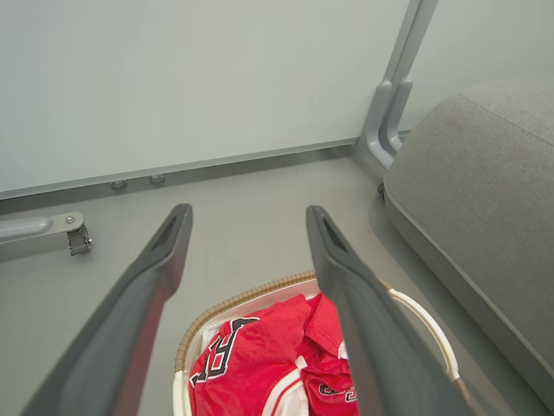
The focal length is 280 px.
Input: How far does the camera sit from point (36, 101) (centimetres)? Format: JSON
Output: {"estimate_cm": 45.9}
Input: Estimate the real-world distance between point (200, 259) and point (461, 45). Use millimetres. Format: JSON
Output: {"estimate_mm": 847}
